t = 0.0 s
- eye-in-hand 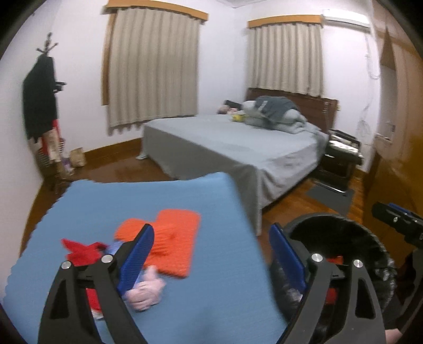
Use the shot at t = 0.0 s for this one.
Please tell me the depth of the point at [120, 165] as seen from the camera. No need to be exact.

1.8 m

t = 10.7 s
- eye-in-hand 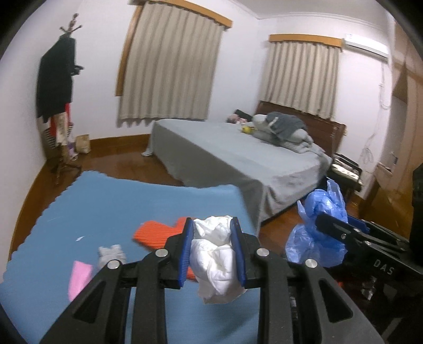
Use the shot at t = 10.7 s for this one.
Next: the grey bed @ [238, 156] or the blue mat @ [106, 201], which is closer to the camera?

the blue mat

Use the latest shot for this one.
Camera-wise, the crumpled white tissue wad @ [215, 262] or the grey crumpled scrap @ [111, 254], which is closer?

the crumpled white tissue wad

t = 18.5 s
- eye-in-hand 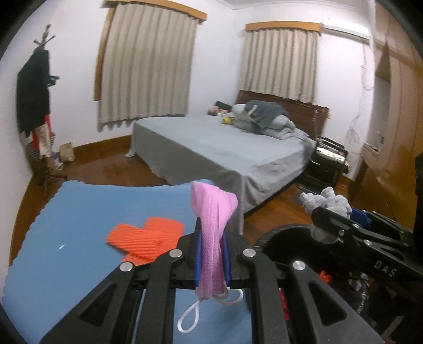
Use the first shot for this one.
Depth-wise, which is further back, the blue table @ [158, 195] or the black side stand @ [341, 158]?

the black side stand

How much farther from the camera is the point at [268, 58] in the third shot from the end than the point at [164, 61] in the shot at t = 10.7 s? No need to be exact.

0.3 m

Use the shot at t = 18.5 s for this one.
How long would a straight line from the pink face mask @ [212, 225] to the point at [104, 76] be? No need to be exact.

2.5 m

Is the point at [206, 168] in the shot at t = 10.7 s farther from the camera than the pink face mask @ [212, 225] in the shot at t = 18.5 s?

yep

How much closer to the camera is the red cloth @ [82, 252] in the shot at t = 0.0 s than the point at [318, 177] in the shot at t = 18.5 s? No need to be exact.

1.7 m

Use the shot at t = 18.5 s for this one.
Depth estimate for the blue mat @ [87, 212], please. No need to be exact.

0.4 m

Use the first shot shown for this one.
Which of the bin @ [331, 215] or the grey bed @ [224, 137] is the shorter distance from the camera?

the bin

